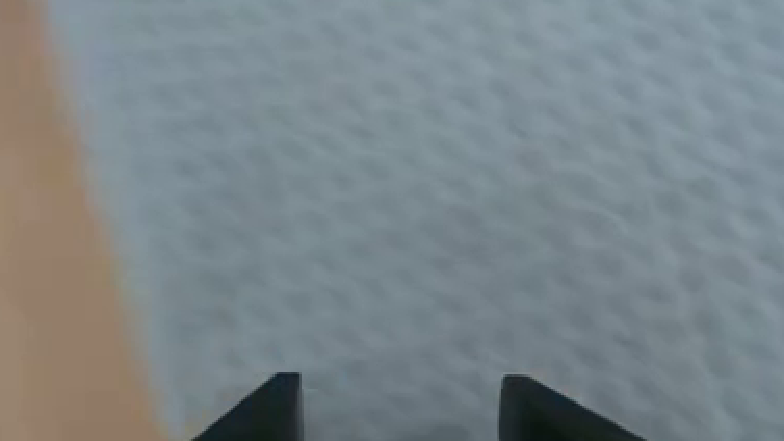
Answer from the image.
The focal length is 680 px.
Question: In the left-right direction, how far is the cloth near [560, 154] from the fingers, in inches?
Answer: 1.2 right

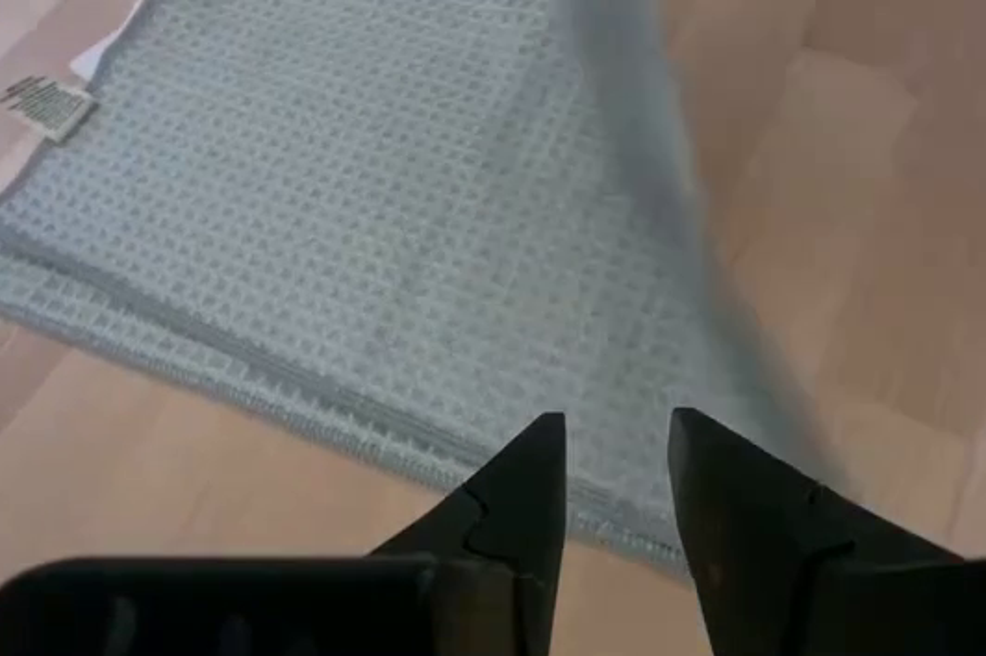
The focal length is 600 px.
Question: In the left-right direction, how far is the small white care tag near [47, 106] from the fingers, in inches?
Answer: 9.3 left

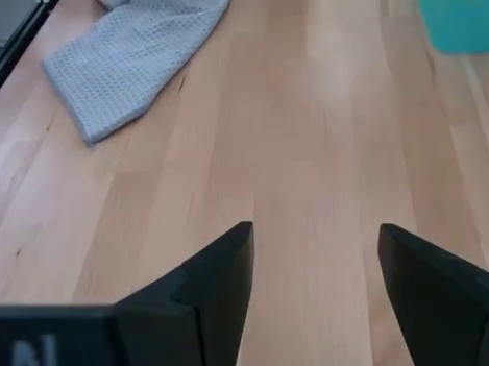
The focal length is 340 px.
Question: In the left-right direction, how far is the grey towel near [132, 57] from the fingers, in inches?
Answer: 7.6 left

